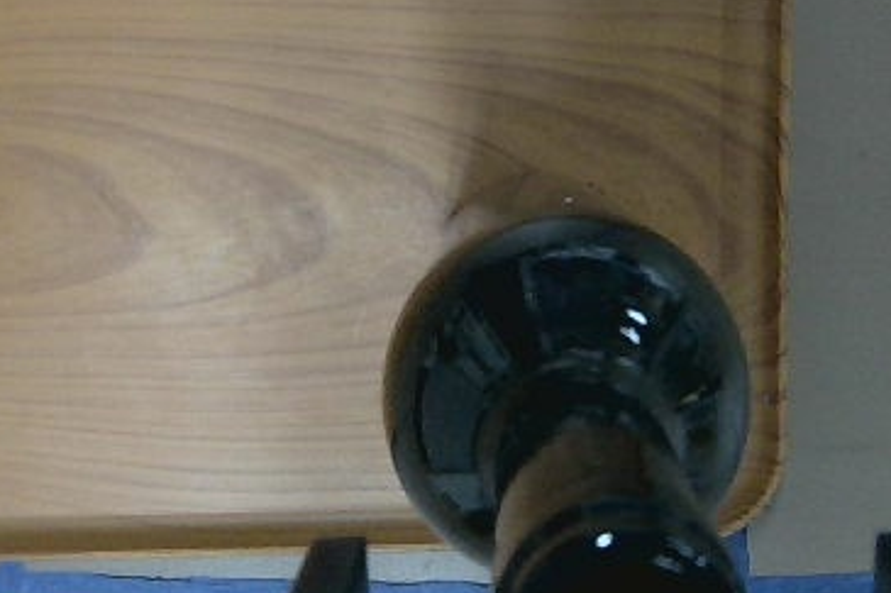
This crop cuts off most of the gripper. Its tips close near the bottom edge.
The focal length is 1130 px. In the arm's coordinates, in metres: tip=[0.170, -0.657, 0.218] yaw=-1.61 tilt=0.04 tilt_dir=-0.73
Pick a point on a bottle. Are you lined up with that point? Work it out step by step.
Bottle: pixel (567, 384)
Going straight down, the gripper lands at: (616, 584)
Offset right in the image ≈ -0.005 m
Offset up in the image ≈ 0.021 m
Image right, in the arm's axes = (cos(yaw), sin(yaw)) = (cos(-1.61), sin(-1.61)) = (-0.039, -0.999)
Image up, in the arm's axes = (-sin(yaw), cos(yaw)) = (0.999, -0.039)
Move = offset right × image right + offset up × image up = -0.005 × (-0.039, -0.999) + 0.021 × (0.999, -0.039) = (0.021, 0.004) m
Target = tip + move = (0.170, -0.657) + (0.021, 0.004) = (0.191, -0.653) m
Distance to move = √(0.021² + 0.004²) = 0.021 m
Lined up (within 0.02 m)? 0.021 ≥ 0.02, so no
